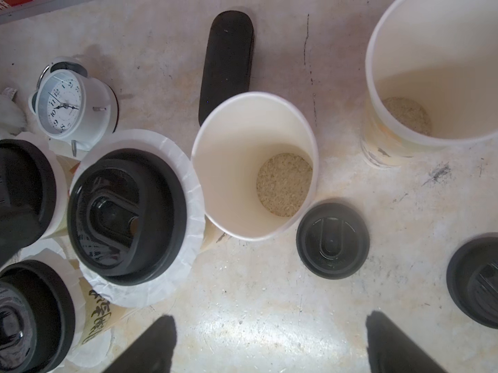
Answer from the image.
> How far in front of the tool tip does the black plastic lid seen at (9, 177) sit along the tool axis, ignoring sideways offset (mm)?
111 millimetres or so.
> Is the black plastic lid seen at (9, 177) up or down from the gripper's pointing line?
Move up.
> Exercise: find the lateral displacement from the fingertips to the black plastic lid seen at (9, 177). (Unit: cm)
21.0 centimetres left.
